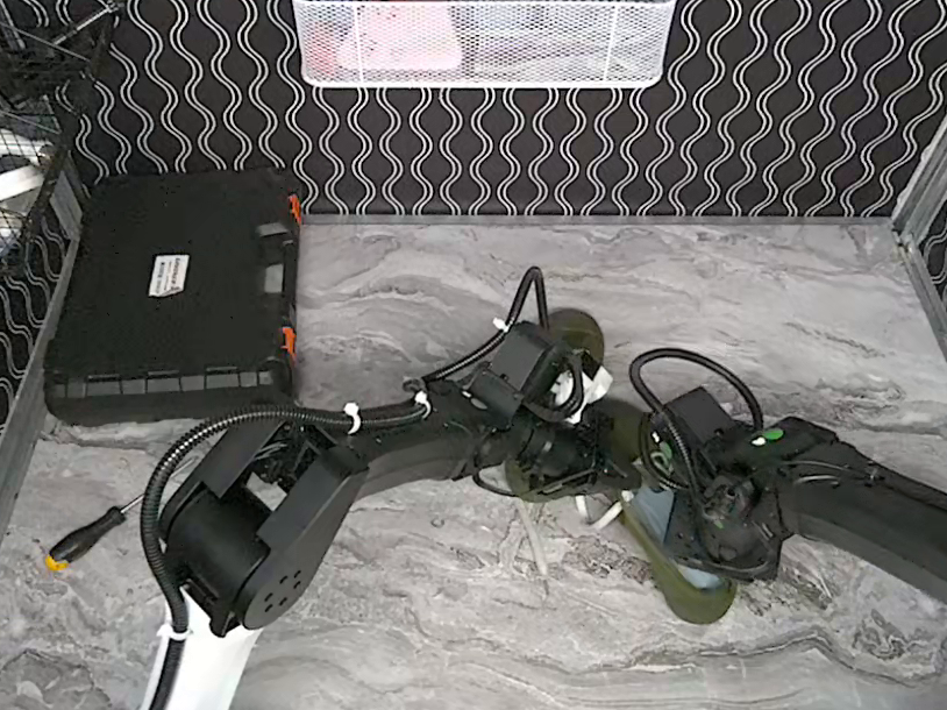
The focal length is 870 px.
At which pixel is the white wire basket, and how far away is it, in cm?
(353, 35), 89.5 cm
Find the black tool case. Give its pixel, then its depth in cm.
(183, 295), 104.9 cm
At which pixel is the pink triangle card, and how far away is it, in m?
(408, 29), 0.884 m
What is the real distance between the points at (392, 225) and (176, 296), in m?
0.33
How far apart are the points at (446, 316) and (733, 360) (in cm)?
36.9
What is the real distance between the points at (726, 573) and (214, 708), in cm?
45.9
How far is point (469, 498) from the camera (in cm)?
96.8
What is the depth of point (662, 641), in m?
0.87
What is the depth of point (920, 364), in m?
1.09
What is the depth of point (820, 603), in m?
0.89
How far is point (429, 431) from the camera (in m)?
0.68
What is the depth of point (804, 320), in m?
1.13
